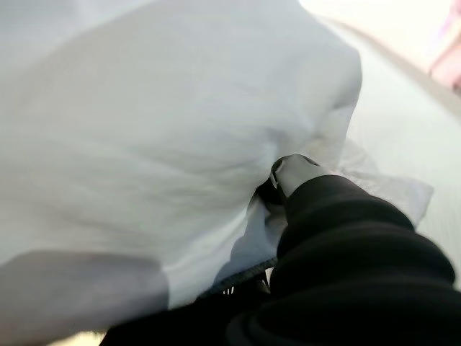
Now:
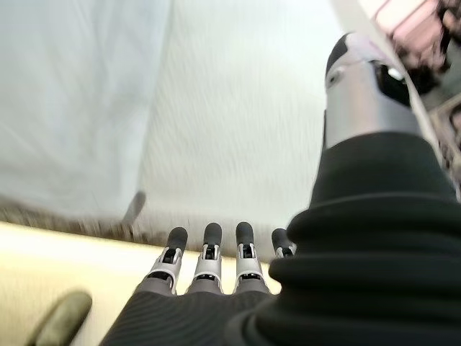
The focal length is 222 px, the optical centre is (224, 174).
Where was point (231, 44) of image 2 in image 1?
[382, 144]
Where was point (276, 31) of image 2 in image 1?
[423, 120]
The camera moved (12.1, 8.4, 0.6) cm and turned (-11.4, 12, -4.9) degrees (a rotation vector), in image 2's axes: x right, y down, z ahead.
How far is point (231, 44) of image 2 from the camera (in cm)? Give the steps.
Same point in image 1: (382, 144)
Lens distortion: small
Corrected for the turn = (382, 144) rotated by (11.4, -12, 4.9) degrees = (328, 114)
Disparity in x = 328 − 231 = 97 px
Pixels from centre = 328 − 224 = 104 px
Depth = (focal length × move right − pixels from centre × move ahead) ÷ disparity = (222 × 12.1 − 104 × 0.6) ÷ 97 = (2686.2 − 62.4) ÷ 97 = 2623.8 ÷ 97 = 27.0 cm
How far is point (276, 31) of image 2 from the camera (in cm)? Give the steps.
Same point in image 1: (423, 120)
Lens distortion: small
Corrected for the turn = (423, 120) rotated by (11.4, -12, 4.9) degrees = (365, 97)
Disparity in x = 365 − 276 = 89 px
Pixels from centre = 365 − 224 = 141 px
Depth = (focal length × move right − pixels from centre × move ahead) ÷ disparity = (222 × 12.1 − 141 × 0.6) ÷ 89 = (2686.2 − 84.6) ÷ 89 = 2601.6 ÷ 89 = 29.2 cm
